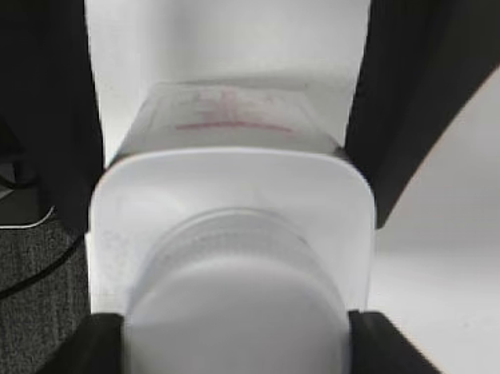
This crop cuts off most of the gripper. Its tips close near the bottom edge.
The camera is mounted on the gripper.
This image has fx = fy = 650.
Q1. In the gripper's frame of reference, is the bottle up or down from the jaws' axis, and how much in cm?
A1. 2.9 centimeters up

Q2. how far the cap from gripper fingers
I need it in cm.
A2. 1.1 centimeters

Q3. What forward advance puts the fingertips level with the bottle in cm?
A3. 1.8 centimeters

